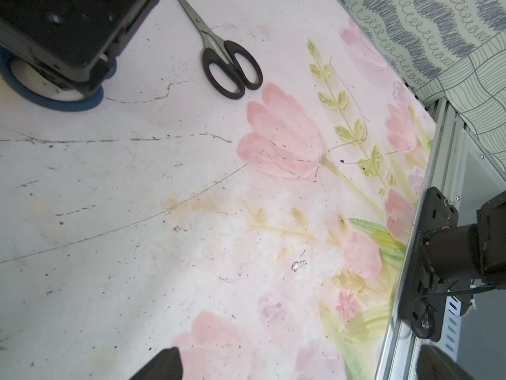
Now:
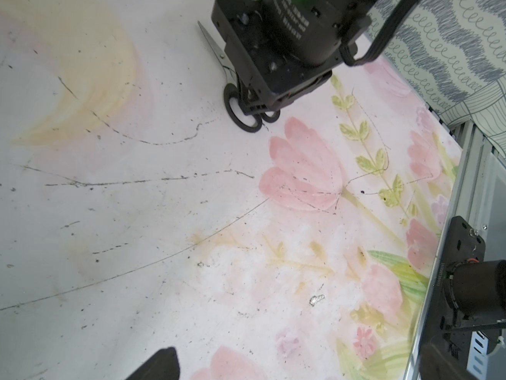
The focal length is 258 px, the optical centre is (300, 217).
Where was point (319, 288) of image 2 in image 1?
[301, 253]
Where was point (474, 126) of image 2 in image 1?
[447, 102]
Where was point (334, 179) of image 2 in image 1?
[314, 147]
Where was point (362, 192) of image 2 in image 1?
[341, 162]
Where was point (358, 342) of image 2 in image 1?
[340, 306]
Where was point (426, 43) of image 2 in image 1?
[402, 17]
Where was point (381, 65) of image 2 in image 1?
[359, 37]
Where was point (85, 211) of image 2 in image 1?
[44, 170]
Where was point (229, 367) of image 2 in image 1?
[211, 332]
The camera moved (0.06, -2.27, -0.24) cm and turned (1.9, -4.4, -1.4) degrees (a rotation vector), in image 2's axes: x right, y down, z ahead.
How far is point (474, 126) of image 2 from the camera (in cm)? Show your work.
Same point in image 1: (447, 102)
Lens distortion: small, but non-square pixels can throw off triangulation
Estimated depth ≈ 47.6 cm
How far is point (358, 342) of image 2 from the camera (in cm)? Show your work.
Same point in image 1: (340, 306)
Lens distortion: small, but non-square pixels can throw off triangulation
Estimated depth ≈ 25.9 cm
